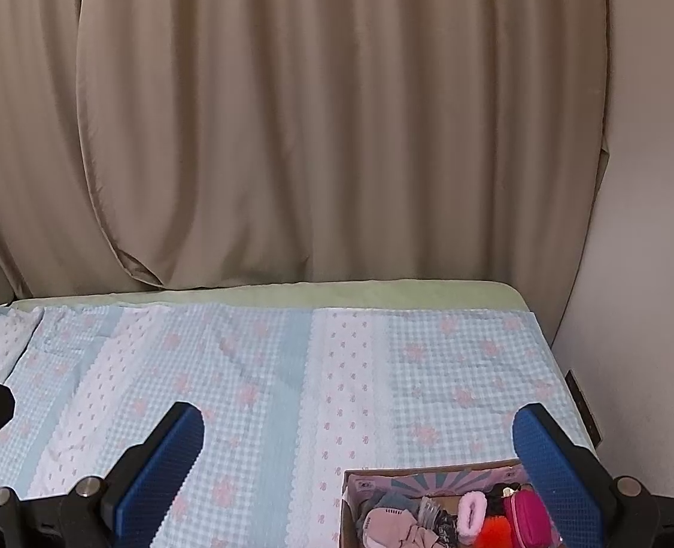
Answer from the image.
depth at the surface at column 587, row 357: 76.0 cm
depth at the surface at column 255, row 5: 63.8 cm
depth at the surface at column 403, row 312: 83.6 cm
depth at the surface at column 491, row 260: 98.0 cm
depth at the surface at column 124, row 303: 96.3 cm
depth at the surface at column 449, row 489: 44.6 cm
